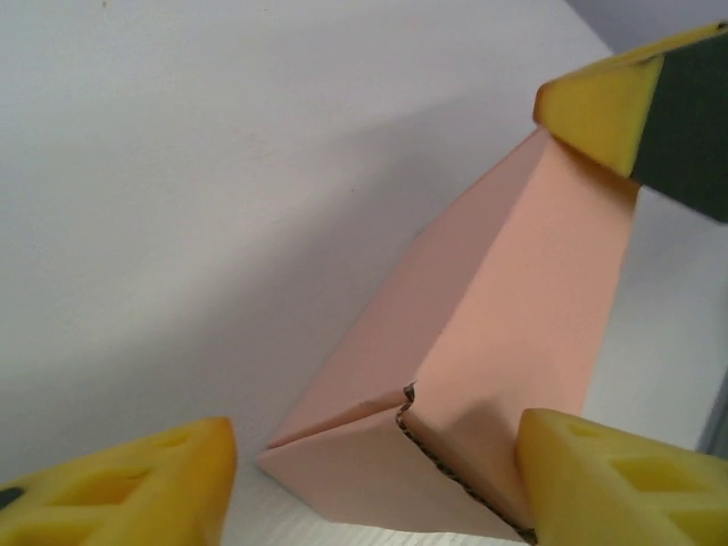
Is the paper box at [489, 342] out past 9.9 in from the camera? Answer yes or no.
no
Can you tell how far point [547, 155] is from the camera? (Unit: inches) No need to be exact.
6 in
Which is farther from the spot the photo was taken from, point [670, 31] or point [226, 54]?
point [670, 31]
